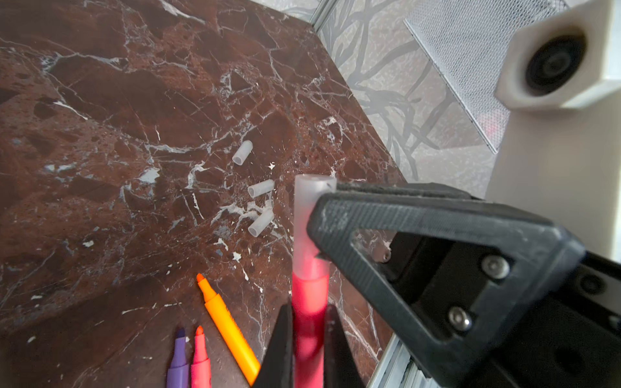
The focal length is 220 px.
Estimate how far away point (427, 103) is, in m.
0.600
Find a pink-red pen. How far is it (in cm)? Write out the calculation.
Location: (310, 295)
Edges: (292, 280), (328, 282)
Size in the image = sqrt((328 - 292)**2 + (282 - 280)**2) = 36 px
Physical size ~ 1.4 cm
Distance = focal length * physical size / size in the image = 220 * 1.4 / 36 = 8.6 cm
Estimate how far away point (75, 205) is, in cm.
18.9
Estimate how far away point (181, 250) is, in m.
0.223
